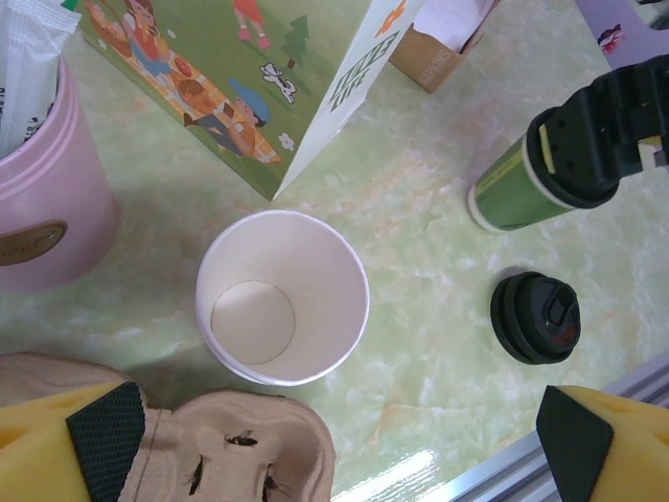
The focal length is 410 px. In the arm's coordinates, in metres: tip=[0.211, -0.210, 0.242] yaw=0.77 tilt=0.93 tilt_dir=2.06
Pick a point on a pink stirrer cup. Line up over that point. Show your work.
Pink stirrer cup: pixel (42, 199)
Spot straight below the gripper: (239, 396)
Offset right in the image ≈ -0.106 m
Offset up in the image ≈ 0.080 m
Image right, in the arm's axes = (cos(yaw), sin(yaw)) = (cos(0.77), sin(0.77)) = (0.718, 0.696)
Image up, in the arm's axes = (-sin(yaw), cos(yaw)) = (-0.696, 0.718)
Move = offset right × image right + offset up × image up = -0.106 × (0.718, 0.696) + 0.080 × (-0.696, 0.718) = (-0.132, -0.016) m
Goal = tip + move = (0.211, -0.210) + (-0.132, -0.016) = (0.079, -0.226) m
Distance to move = √((-0.132)² + (-0.016)²) = 0.133 m
Lined up before the move (within 0.02 m)? 0.133 ≥ 0.02, so no
